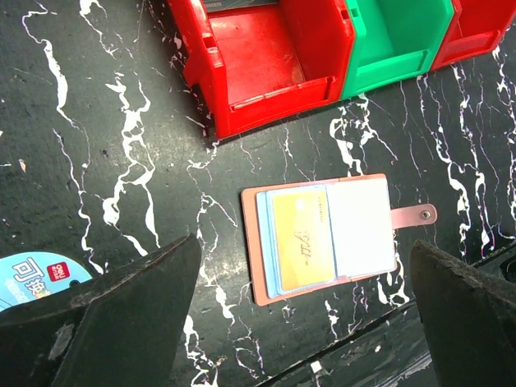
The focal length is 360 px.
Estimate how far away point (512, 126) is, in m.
0.494
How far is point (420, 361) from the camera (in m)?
0.403
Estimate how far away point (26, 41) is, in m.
0.246
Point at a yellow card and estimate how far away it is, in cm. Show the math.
Position in the image: (300, 209)
Edge pixels: (298, 192), (309, 285)
Size in the image = √((309 - 298)² + (285 - 192)²) = 94 px
Actual size ≈ 8.7 cm
Depth = focal length · actual size / size in the image = 360 · 8.7 / 94 = 33.3 cm
